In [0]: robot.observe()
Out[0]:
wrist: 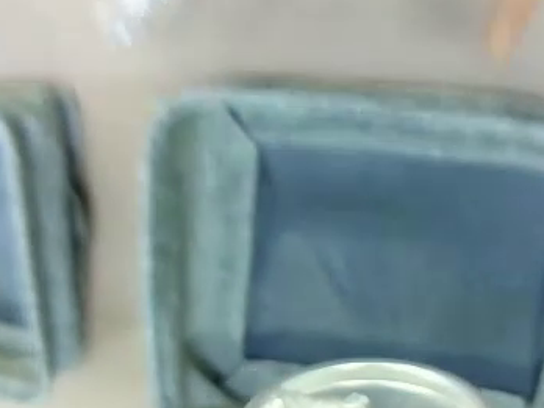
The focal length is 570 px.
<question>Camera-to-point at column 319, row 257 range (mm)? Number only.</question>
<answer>361</answer>
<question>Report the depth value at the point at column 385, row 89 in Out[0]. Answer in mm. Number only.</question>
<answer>333</answer>
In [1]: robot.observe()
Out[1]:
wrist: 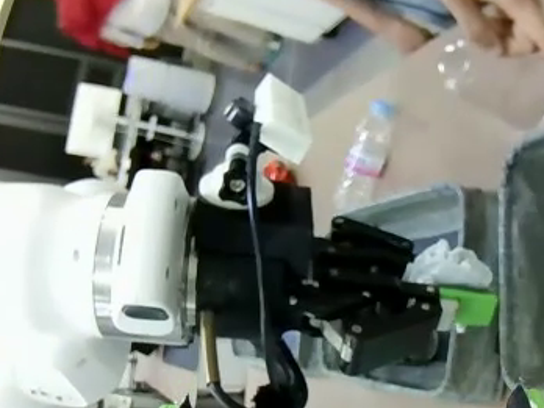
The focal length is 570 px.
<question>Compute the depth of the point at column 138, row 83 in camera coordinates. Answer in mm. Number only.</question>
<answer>5476</answer>
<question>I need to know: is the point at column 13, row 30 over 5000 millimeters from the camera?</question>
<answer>yep</answer>
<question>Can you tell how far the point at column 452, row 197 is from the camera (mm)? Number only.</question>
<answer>617</answer>
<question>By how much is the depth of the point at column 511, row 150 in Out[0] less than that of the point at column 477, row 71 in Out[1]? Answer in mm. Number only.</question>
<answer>218</answer>
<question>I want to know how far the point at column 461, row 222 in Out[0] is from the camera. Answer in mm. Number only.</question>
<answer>335</answer>
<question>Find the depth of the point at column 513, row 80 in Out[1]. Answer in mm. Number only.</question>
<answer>611</answer>
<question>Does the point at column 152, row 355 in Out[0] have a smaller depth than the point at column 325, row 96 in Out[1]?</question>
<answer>yep</answer>
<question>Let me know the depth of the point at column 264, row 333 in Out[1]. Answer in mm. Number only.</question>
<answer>314</answer>
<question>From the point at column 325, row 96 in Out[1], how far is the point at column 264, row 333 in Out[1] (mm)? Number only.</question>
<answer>2914</answer>
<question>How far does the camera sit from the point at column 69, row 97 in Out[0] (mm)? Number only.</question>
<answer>375</answer>
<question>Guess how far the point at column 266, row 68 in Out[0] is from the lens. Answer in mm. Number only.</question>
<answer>345</answer>
